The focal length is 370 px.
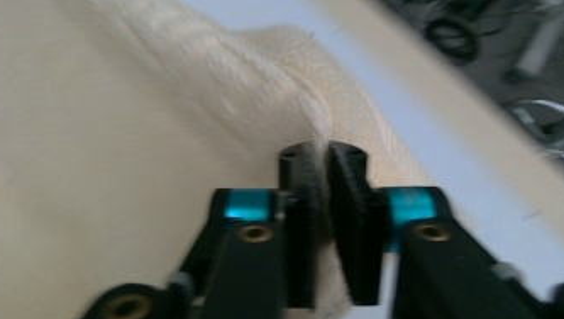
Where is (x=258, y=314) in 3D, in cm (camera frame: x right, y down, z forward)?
(-0.3, 2.2, 5.1)

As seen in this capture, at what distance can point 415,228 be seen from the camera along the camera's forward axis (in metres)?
0.071

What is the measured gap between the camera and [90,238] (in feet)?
0.619

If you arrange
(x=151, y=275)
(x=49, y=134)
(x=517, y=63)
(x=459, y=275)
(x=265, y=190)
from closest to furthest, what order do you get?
(x=459, y=275), (x=265, y=190), (x=151, y=275), (x=49, y=134), (x=517, y=63)

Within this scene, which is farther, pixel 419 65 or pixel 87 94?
pixel 419 65

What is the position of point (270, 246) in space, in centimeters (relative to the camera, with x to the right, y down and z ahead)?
(-0.2, 1.6, 6.6)

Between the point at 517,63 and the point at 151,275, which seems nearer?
the point at 151,275

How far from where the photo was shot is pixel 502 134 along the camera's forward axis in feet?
0.912

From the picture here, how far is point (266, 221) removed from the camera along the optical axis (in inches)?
3.12

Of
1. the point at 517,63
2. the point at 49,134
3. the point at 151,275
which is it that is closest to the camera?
the point at 151,275

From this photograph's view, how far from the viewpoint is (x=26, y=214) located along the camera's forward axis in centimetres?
18.9

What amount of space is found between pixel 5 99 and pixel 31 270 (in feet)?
0.367

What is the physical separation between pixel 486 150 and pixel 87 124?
10.65 inches

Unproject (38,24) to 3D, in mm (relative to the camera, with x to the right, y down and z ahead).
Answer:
(-170, -94, 254)

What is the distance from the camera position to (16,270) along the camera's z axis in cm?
17.5

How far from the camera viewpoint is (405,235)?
6.9 cm

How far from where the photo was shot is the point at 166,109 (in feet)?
0.734

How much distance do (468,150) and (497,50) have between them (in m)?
1.352

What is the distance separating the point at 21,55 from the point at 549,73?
1597 mm

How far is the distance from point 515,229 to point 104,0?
0.982 feet

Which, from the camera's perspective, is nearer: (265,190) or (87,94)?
(265,190)

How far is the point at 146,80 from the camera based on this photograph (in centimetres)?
23.0

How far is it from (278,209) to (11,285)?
6.44 inches
